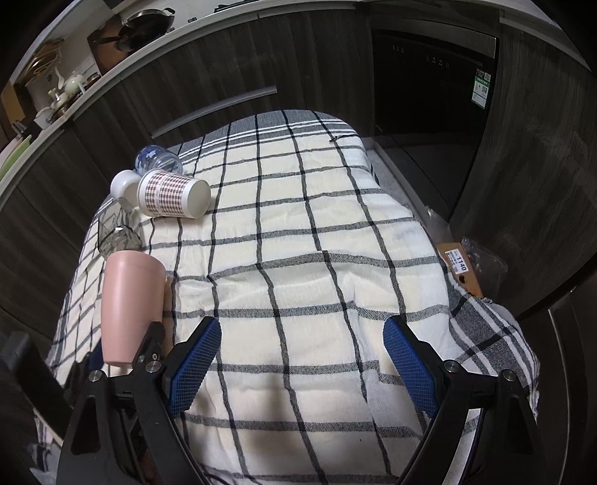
[request] If you measured from the camera, would the cloth at [317, 243] or the cardboard box at [460, 269] be closer?
[reply] The cloth
[request] Give me the range from the camera to point [242, 400]. [mm]
[reply] 158 millimeters
[request] From the camera, how far is point [352, 121], in mm?
[reply] 913 millimeters
[request] closest to cam between point [236, 221] and point [408, 136]?
[reply] Point [236, 221]
[request] Of point [343, 144] and point [313, 110], which has the smaller depth?
[reply] Point [343, 144]
[request] Find the depth of point [324, 355]. [mm]
[reply] 171 millimeters
[request] Compute the norm of the vector from point [324, 355] to the cardboard box at [460, 269]. [mm]
[reply] 411 millimeters
